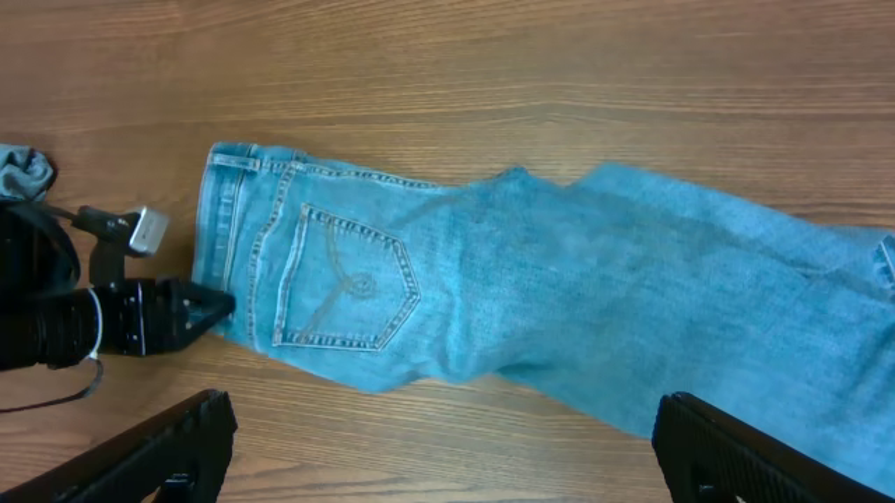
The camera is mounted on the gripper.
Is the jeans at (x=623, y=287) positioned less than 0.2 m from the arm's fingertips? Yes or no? No
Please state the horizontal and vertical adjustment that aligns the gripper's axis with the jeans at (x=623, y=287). Right by 0.160 m, then down by 0.129 m
